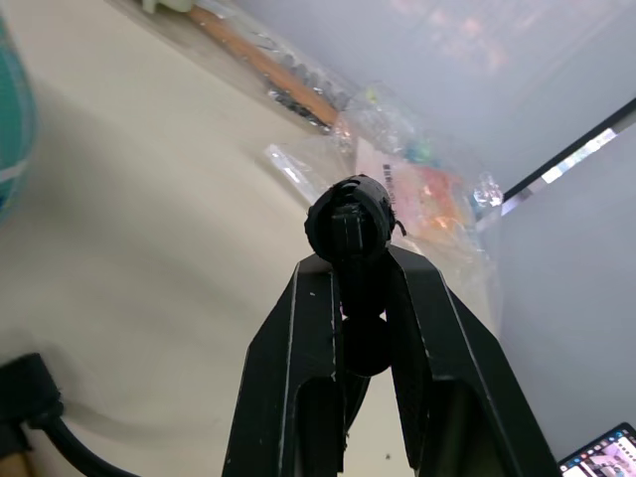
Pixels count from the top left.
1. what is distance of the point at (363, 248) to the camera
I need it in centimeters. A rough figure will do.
It's 8 centimeters away.
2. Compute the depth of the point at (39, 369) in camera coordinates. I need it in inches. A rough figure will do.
About 7 inches.
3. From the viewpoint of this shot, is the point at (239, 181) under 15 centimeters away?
no
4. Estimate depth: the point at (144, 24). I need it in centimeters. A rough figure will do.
The point at (144, 24) sits about 43 centimeters away.
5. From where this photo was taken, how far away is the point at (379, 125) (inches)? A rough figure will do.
It's roughly 22 inches from the lens.
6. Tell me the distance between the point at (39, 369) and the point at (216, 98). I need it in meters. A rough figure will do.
About 0.33 meters.
